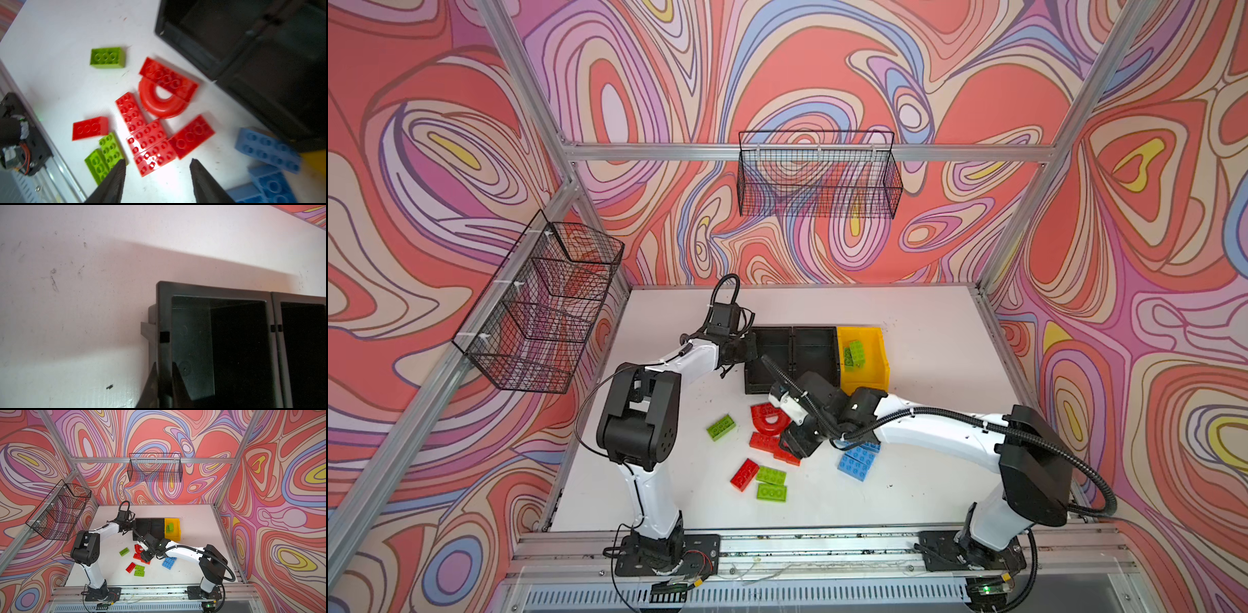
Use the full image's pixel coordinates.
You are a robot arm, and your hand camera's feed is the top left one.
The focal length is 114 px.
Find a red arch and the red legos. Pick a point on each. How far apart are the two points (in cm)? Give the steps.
Red arch: pixel (159, 105), depth ~ 19.2 cm
Red legos: pixel (151, 149), depth ~ 18.0 cm
Gap across the image ~ 6.6 cm
Depth gap = 19.2 - 18.0 = 1.2 cm
Straight-line distance = sqrt(gap across the image**2 + depth gap**2) = sqrt(6.6**2 + 1.2**2) = 6.7 cm
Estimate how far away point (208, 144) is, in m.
0.180
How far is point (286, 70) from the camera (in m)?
0.166
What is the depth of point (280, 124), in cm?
13.3
